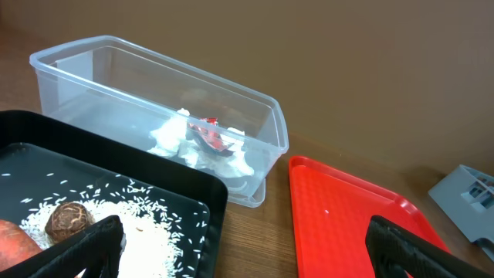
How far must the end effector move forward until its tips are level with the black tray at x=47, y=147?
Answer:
199 mm
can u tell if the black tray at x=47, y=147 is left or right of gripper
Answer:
left
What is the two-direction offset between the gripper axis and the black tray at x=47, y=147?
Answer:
left: 246 mm, down: 70 mm
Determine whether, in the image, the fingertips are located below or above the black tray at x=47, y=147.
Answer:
below
